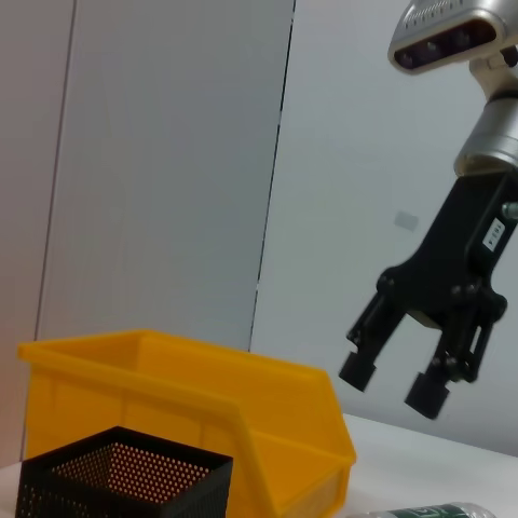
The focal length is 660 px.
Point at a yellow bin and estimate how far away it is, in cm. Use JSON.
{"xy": [259, 410], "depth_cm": 53.1}
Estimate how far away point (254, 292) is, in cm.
92.6
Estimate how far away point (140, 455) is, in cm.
34.6
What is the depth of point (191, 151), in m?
0.733
